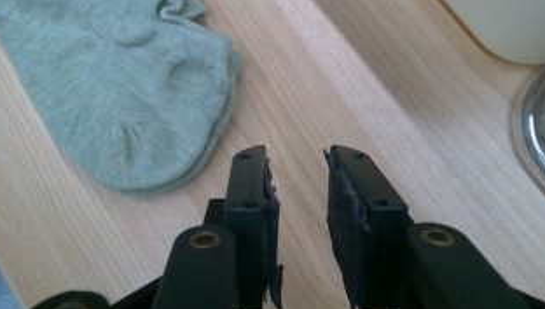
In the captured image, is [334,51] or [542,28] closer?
[542,28]

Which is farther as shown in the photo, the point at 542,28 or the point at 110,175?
the point at 110,175

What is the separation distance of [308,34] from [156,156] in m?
0.08

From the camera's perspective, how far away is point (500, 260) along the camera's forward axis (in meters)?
0.15

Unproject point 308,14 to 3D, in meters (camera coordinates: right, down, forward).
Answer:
(0.016, -0.062, 0.167)

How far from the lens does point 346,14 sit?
0.546 feet

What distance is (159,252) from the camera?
0.15 m

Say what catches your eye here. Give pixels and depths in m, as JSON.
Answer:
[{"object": "sock", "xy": [107, 63], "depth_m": 0.166}]

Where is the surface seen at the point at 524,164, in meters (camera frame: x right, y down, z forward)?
(0.103, 0.004, 0.156)

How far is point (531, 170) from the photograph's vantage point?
0.15 m

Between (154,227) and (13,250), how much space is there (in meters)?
0.06

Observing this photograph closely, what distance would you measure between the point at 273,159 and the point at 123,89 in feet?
0.24

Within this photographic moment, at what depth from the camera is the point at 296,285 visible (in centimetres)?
15.2

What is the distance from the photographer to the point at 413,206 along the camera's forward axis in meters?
0.15

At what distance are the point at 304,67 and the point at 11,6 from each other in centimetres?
13.7

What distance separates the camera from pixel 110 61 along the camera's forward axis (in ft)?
0.55

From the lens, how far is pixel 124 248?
0.511 feet
